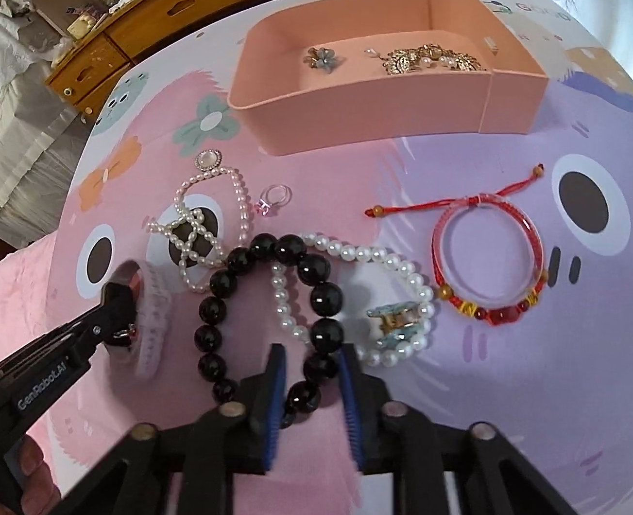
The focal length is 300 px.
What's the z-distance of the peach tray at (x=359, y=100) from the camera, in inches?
5.3 in
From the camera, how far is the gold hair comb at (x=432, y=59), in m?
0.170 m
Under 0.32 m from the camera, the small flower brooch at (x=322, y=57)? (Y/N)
Y
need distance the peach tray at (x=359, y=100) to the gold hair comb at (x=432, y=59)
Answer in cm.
9.7 cm
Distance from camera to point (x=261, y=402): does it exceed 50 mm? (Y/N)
Y
